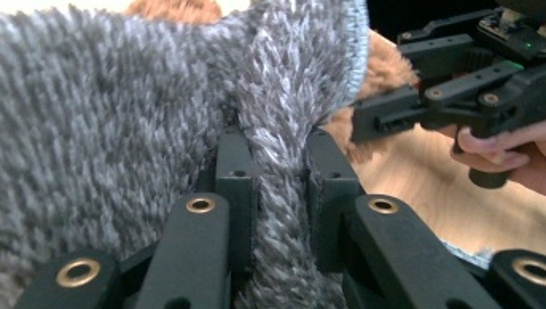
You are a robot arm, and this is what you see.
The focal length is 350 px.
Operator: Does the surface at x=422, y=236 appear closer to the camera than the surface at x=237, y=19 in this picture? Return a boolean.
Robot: true
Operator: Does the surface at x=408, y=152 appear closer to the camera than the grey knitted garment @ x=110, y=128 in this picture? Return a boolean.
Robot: false
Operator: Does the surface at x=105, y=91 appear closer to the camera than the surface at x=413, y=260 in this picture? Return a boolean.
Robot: false
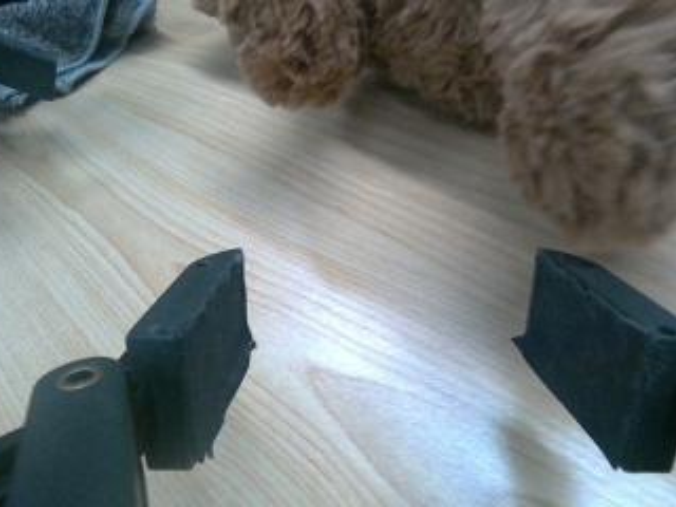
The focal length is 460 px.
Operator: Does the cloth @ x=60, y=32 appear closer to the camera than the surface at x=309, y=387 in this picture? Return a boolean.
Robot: false
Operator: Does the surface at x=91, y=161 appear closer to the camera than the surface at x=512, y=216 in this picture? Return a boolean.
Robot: false
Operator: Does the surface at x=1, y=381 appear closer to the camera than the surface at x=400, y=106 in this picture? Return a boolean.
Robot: true
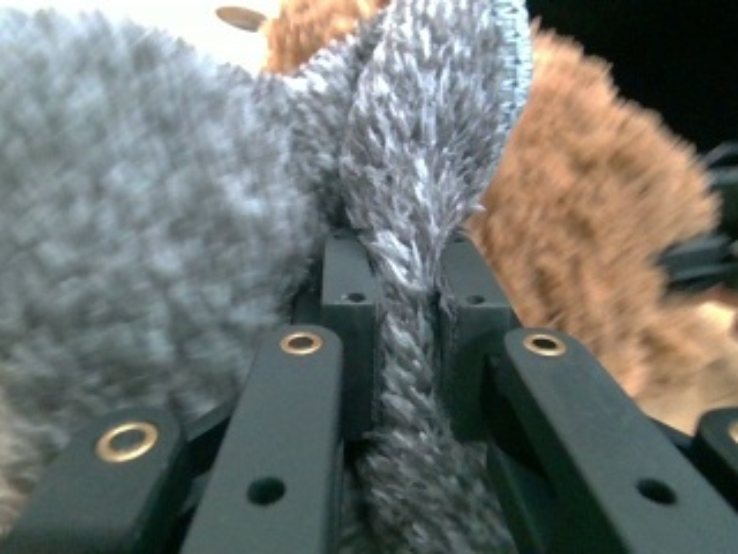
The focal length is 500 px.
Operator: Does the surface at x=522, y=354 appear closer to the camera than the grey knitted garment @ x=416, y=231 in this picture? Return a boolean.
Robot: true
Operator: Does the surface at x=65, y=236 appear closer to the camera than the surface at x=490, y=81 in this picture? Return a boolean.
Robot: true
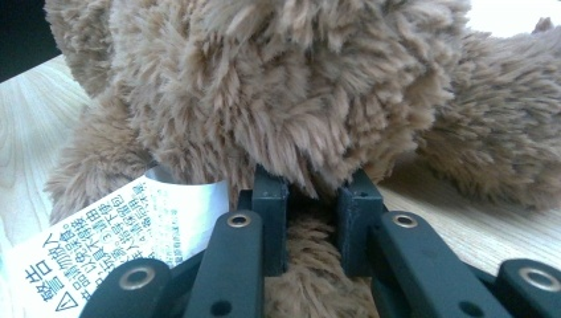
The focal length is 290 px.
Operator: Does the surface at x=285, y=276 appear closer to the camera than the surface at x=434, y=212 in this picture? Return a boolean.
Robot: true
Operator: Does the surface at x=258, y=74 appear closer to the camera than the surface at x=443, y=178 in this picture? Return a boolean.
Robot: true
